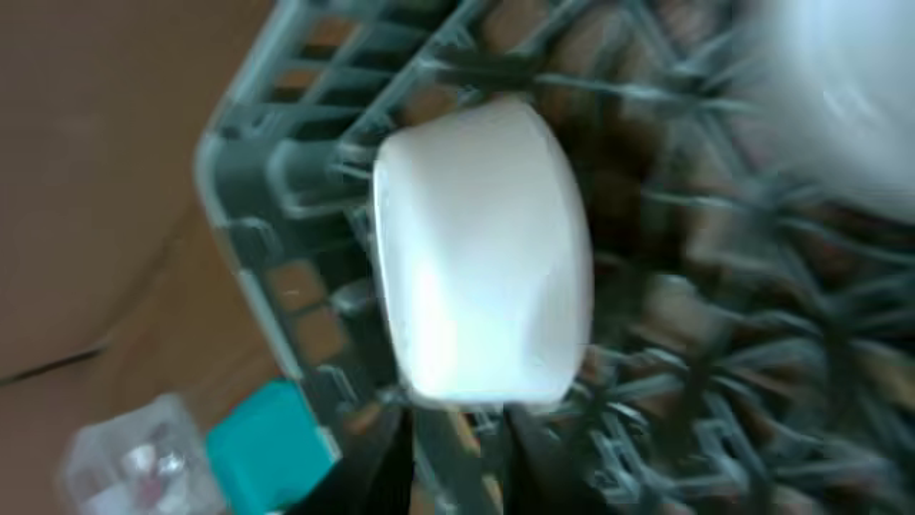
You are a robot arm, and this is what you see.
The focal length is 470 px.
Q1. After a left-right mirror of this image, would the part of the grey dishwasher rack near column 272, row 185 sit in the right or left half?
A1. right

Q2. If only the right half of the picture were blacked out, would the grey dishwasher rack near column 272, row 185 be mostly blacked out too?
A2. no

